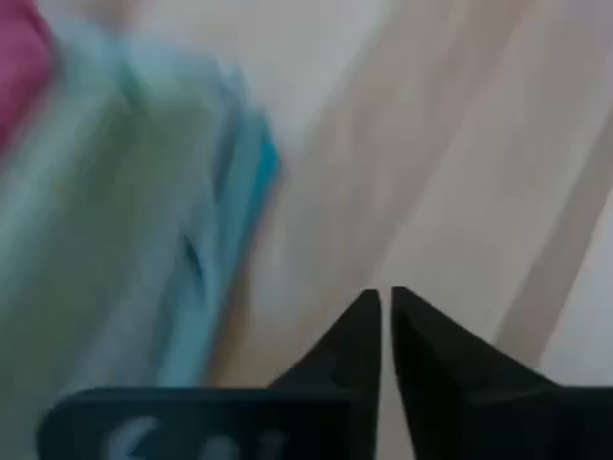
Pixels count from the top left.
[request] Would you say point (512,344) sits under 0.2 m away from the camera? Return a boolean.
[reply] True
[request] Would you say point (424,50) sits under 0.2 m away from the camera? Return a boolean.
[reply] True
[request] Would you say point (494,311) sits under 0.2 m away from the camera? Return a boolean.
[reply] True
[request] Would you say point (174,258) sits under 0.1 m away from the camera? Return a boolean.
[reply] False
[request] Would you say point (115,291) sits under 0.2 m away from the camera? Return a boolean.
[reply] True
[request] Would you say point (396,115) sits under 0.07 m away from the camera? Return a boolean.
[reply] False
